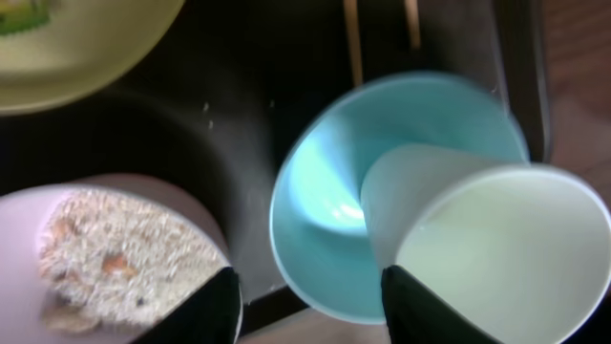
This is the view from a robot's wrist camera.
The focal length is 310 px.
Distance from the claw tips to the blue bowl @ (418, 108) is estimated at 104 millimetres.
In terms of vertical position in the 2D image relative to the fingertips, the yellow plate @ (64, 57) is further up.
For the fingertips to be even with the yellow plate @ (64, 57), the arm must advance 69 millimetres.
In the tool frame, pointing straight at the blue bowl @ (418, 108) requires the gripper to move up.
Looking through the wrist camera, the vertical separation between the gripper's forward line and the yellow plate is 58 millimetres up.
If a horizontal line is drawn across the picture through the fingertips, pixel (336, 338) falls below it.
